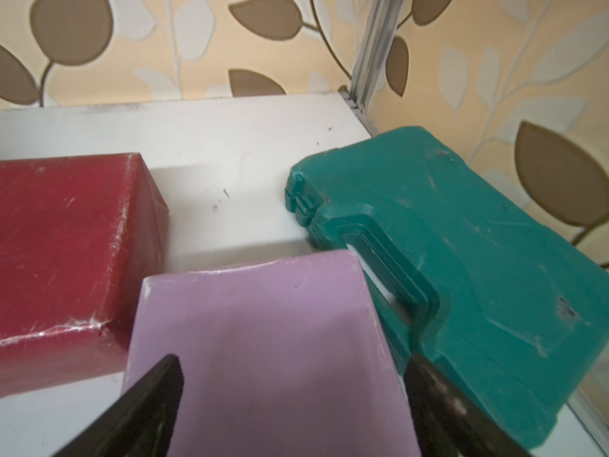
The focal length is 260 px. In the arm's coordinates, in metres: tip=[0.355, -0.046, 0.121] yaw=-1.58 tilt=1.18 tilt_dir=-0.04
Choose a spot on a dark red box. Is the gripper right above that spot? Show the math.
Dark red box: at (42, 235)
Where the gripper would land: (284, 390)
Offset right in the image ≈ -0.156 m
Offset up in the image ≈ 0.074 m
Image right, in the arm's axes = (cos(yaw), sin(yaw)) = (cos(-1.58), sin(-1.58)) = (-0.009, -1.000)
Image up, in the arm's axes = (-sin(yaw), cos(yaw)) = (1.000, -0.009)
Move = offset right × image right + offset up × image up = -0.156 × (-0.009, -1.000) + 0.074 × (1.000, -0.009) = (0.075, 0.155) m
New position = tip + move = (0.355, -0.046) + (0.075, 0.155) = (0.430, 0.109) m
Length of the move = √(0.075² + 0.155²) = 0.172 m
Lined up (within 0.02 m)? 0.172 ≥ 0.02, so no
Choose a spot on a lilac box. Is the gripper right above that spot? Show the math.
Lilac box: at (273, 332)
Where the gripper would land: (284, 390)
Offset right in the image ≈ -0.007 m
Offset up in the image ≈ 0.025 m
Image right, in the arm's axes = (cos(yaw), sin(yaw)) = (cos(-1.58), sin(-1.58)) = (-0.009, -1.000)
Image up, in the arm's axes = (-sin(yaw), cos(yaw)) = (1.000, -0.009)
Move = offset right × image right + offset up × image up = -0.007 × (-0.009, -1.000) + 0.025 × (1.000, -0.009) = (0.025, 0.007) m
New position = tip + move = (0.355, -0.046) + (0.025, 0.007) = (0.380, -0.039) m
Length of the move = √(0.025² + 0.007²) = 0.026 m
Lined up (within 0.02 m)? 0.026 ≥ 0.02, so no
